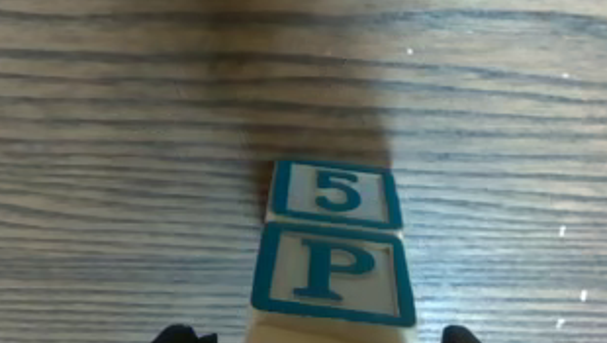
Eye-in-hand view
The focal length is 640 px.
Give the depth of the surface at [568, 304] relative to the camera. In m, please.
Roughly 0.180 metres.
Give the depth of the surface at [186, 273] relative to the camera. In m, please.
Roughly 0.180 metres.
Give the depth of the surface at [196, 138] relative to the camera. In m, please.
Roughly 0.162 metres.
